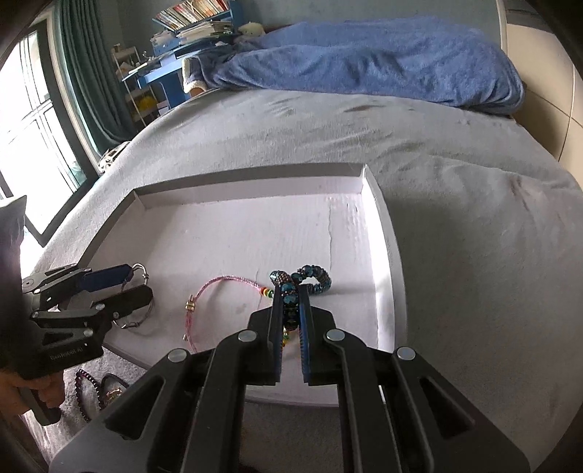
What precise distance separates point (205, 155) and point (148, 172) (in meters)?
0.131

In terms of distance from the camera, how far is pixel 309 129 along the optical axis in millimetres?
364

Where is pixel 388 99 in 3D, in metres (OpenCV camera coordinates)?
(0.284, -0.395, 0.500)

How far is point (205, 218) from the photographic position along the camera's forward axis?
230mm

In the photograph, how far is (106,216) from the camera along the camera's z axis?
287mm

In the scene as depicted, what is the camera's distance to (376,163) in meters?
0.265

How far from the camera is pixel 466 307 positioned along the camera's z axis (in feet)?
0.401

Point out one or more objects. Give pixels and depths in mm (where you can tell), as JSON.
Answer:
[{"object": "shallow white tray", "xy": [386, 233], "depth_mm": 141}, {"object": "dark bead strand", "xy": [87, 386]}, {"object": "teal beaded bracelet", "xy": [313, 280]}, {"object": "window", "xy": [33, 127]}, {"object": "blue blanket", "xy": [364, 62], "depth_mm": 566}, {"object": "pink cord bracelet", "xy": [226, 278]}]

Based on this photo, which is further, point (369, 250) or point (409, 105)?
point (409, 105)

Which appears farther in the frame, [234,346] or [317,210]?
[317,210]

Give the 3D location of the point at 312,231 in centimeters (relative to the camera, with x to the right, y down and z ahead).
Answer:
(2.0, -0.6, 19.2)

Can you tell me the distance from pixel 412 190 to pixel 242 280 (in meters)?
0.200

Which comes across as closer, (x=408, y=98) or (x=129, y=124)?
(x=408, y=98)

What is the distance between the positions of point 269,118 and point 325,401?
497 mm

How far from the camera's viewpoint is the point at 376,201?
0.537 feet

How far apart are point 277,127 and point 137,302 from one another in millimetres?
377

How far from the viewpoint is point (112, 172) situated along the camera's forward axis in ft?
1.337

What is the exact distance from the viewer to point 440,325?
0.394 feet
